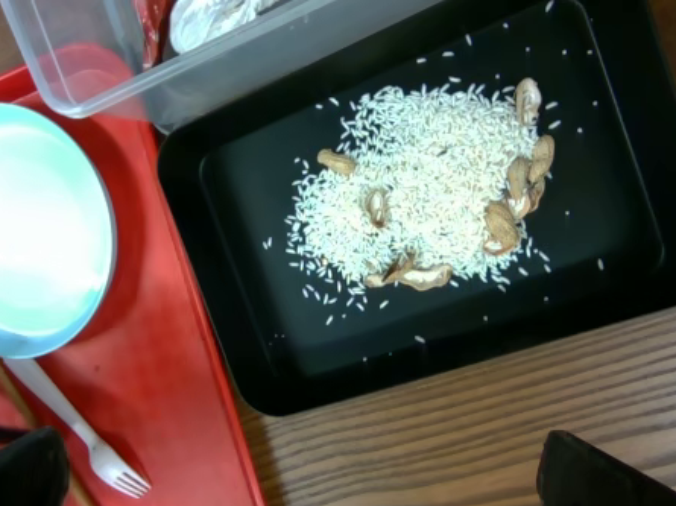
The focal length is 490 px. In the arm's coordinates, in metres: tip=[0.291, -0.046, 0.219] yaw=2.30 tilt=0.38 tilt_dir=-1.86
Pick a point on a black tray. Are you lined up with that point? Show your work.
Black tray: pixel (629, 189)
Going straight down, the gripper lands at: (376, 290)
Gap right in the picture ~ 0.140 m
Gap up in the picture ~ 0.062 m
Picture right, in the arm's axes = (cos(yaw), sin(yaw)) = (cos(2.30), sin(2.30)) = (-0.666, 0.746)
Picture up, in the arm's axes = (-sin(yaw), cos(yaw)) = (-0.746, -0.666)
Move = gap right * picture right + gap up * picture up = 0.140 * (-0.666, 0.746) + 0.062 * (-0.746, -0.666) = (-0.139, 0.063) m
Target = tip + move = (0.291, -0.046) + (-0.139, 0.063) = (0.152, 0.017) m
Distance to move = sqrt((-0.139)**2 + 0.063**2) = 0.153 m
Lined up (within 0.02 m)? 0.153 >= 0.02, so no
